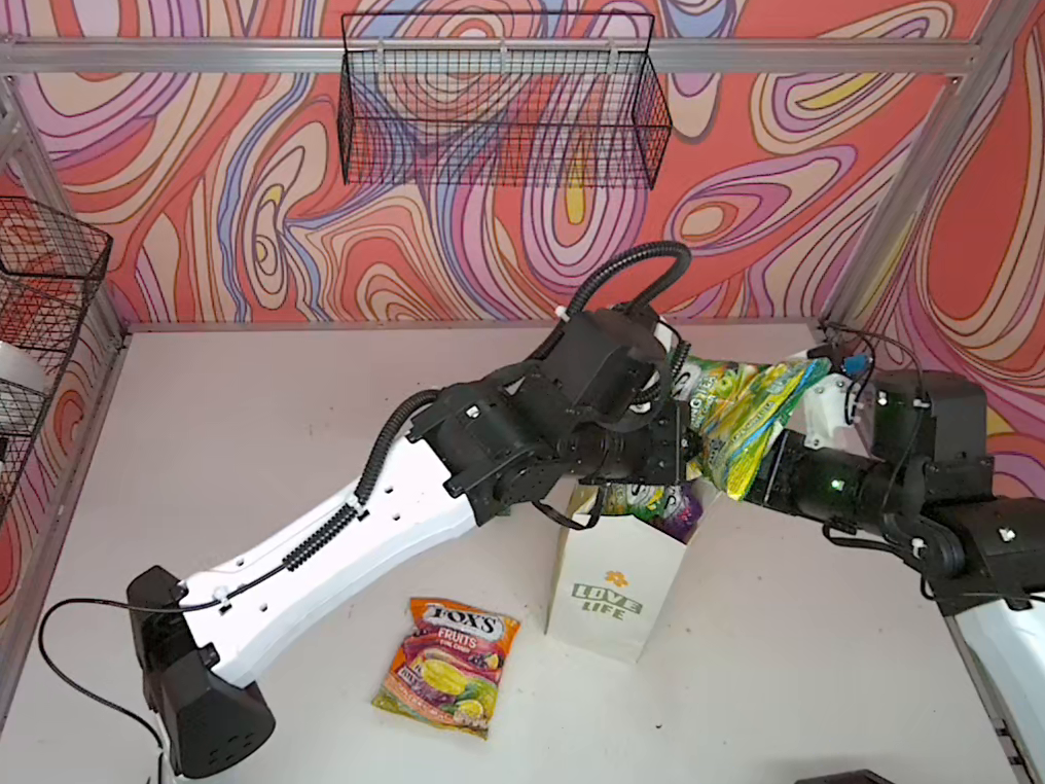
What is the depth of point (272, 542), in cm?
46.0
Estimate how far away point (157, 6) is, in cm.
90.0
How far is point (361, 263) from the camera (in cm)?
119.8
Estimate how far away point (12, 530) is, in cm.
98.4
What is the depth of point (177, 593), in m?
0.45
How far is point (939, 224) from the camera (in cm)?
104.1
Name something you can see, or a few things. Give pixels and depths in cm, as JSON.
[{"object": "orange fruits candy bag", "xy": [447, 661], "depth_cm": 84.7}, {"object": "silver tape roll", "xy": [1, 357], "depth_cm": 75.1}]
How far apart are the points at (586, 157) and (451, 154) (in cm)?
19.0
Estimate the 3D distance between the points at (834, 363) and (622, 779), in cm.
50.5
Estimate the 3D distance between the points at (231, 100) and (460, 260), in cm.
40.7
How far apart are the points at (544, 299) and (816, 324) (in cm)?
47.2
